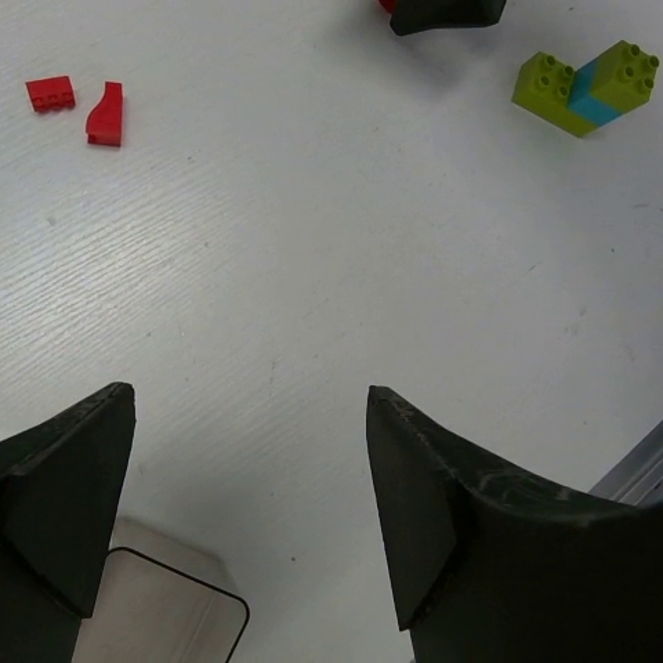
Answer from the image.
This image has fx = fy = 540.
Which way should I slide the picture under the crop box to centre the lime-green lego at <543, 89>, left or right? left
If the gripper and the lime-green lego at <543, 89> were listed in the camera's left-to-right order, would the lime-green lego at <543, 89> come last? yes
